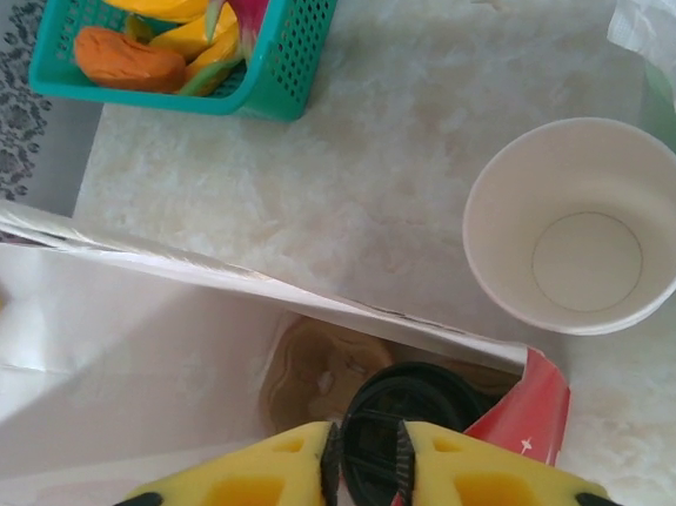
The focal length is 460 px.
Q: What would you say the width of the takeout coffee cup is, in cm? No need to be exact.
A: About 9 cm.
